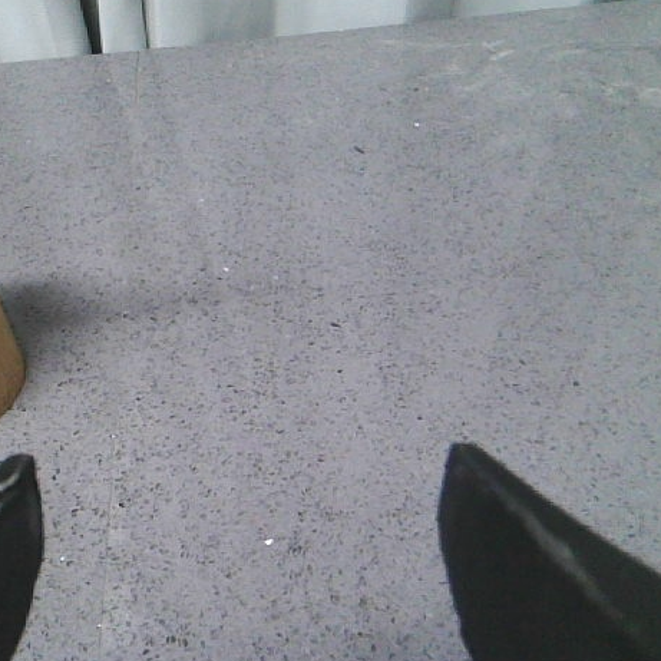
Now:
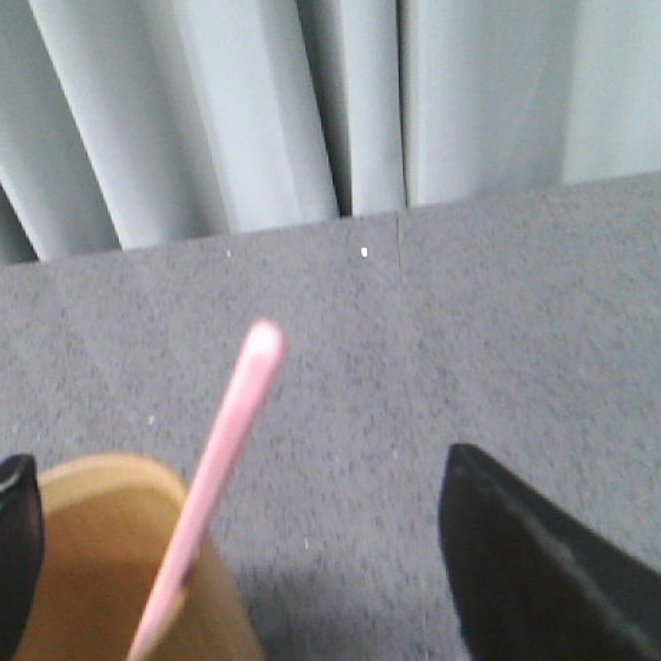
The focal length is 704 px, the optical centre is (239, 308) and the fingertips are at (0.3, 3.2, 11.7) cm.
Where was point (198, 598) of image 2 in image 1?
out of view
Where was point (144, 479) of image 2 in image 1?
out of view
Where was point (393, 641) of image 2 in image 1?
[101, 312]
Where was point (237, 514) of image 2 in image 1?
out of view
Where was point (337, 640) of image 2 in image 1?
[61, 315]
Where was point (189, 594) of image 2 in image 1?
out of view
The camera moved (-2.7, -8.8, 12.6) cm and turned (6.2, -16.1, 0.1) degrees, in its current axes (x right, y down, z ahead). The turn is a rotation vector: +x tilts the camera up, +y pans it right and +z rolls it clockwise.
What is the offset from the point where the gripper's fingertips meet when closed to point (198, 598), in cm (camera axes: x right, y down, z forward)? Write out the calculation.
Same point in image 1: out of view, so can't triangulate
Estimated depth ~ 18.9 cm
Right of the camera = (x - centre x) * depth / focal length = (198 - 239) * 18.9 / 704 = -1.1 cm
Down from the camera = (y - centre y) * depth / focal length = (598 - 308) * 18.9 / 704 = 7.8 cm
From the fingertips = (right, down, depth) - fingertips = (-1.1, 7.8, 18.9) - (0.3, 3.2, 11.7) = (-1.4, 4.6, 7.2) cm
Would closing now pinch that exact spot? no
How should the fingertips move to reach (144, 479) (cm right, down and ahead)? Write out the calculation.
Same point in image 1: out of view, so can't triangulate
Estimated depth ~ 22.6 cm
Right of the camera = (x - centre x) * depth / focal length = (144 - 239) * 22.6 / 704 = -3.0 cm
Down from the camera = (y - centre y) * depth / focal length = (479 - 308) * 22.6 / 704 = 5.5 cm
From the fingertips = (right, down, depth) - fingertips = (-3.0, 5.5, 22.6) - (0.3, 3.2, 11.7) = (-3.3, 2.3, 10.9) cm
Would closing now pinch that exact spot? no
